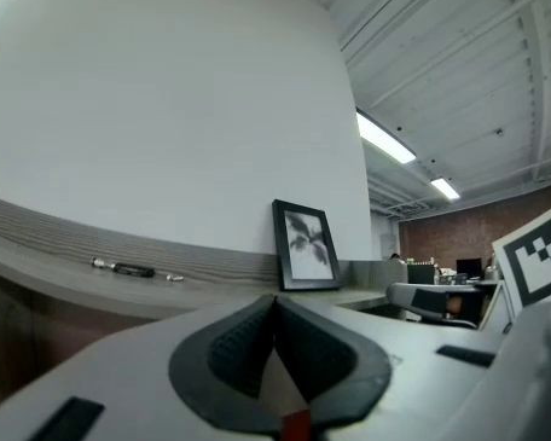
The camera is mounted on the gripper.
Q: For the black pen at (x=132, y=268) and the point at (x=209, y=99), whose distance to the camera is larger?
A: point at (x=209, y=99)
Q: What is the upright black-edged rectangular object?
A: It is a picture frame with a black-and-white picture.
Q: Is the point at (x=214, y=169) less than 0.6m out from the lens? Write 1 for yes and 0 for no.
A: 1
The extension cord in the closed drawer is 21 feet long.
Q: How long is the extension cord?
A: 21 feet.
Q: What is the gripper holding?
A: Nothing.
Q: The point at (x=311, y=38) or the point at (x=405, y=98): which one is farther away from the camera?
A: point at (x=405, y=98)
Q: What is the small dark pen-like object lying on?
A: It is lying on the grey wood-grain ledge.
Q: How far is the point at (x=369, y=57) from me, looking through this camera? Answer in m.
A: 1.088
